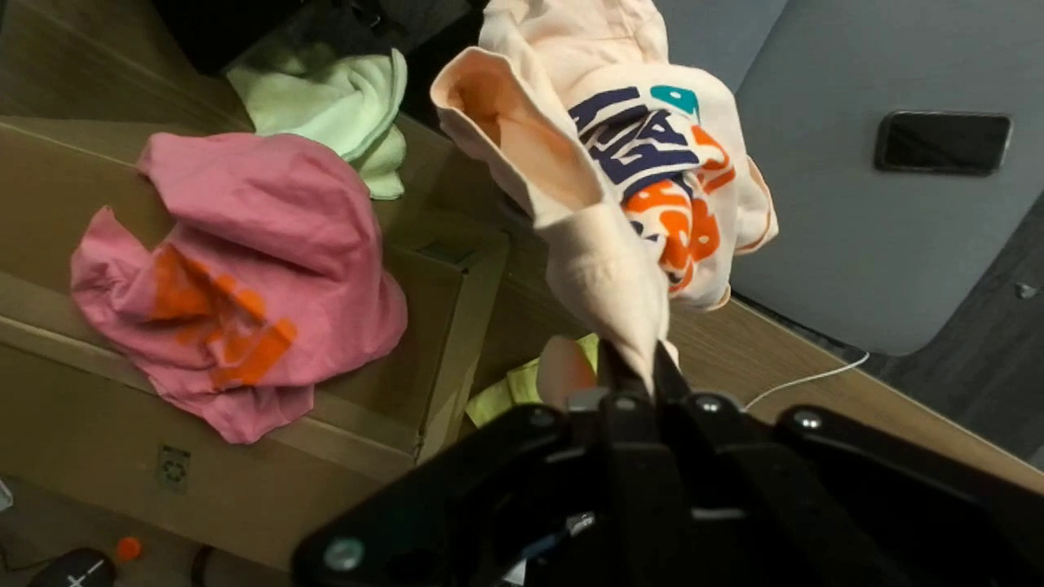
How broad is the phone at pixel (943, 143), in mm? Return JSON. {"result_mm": 79}
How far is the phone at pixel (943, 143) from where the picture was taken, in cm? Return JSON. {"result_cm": 79.1}
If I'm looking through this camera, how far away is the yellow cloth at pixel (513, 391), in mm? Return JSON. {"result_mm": 786}
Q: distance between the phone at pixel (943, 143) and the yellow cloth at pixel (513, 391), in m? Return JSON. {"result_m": 0.655}
